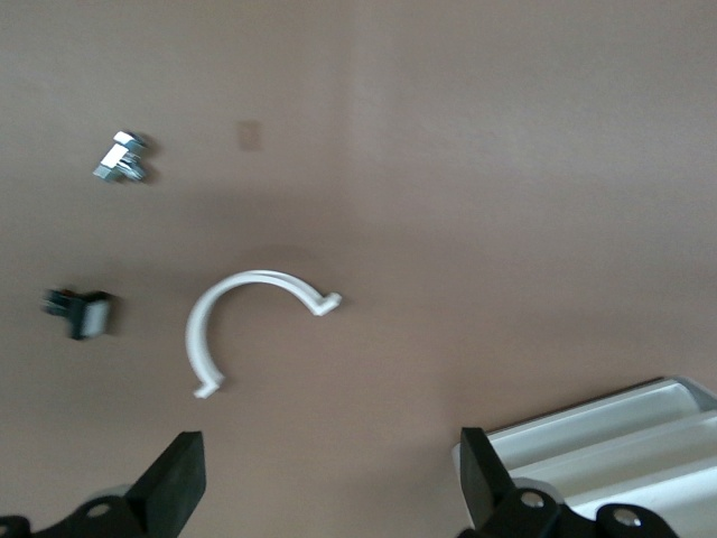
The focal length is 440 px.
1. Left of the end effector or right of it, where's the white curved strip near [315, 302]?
left
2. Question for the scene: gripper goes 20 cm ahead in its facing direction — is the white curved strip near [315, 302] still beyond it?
yep
